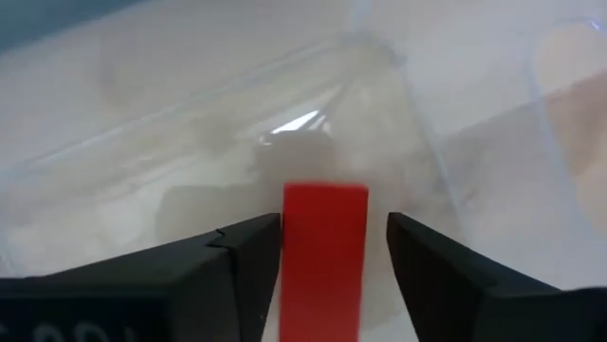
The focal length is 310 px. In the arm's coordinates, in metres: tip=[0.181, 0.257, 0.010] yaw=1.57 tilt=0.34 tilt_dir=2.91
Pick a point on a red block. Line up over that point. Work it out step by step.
Red block: pixel (324, 256)
Where the gripper would land: (333, 226)
Gap right in the picture ≈ -0.003 m
Gap up in the picture ≈ -0.012 m
Picture right, in the arm's axes = (cos(yaw), sin(yaw)) = (cos(1.57), sin(1.57)) = (0.001, 1.000)
Picture up, in the arm's axes = (-sin(yaw), cos(yaw)) = (-1.000, 0.001)
Move = gap right · picture right + gap up · picture up = -0.003 · (0.001, 1.000) + (-0.012) · (-1.000, 0.001) = (0.012, -0.003) m
Target = tip + move = (0.181, 0.257) + (0.012, -0.003) = (0.193, 0.254) m
Length of the move = √(0.012² + (-0.003)²) = 0.012 m
Lined up before the move (within 0.02 m)? 0.012 < 0.02, so yes
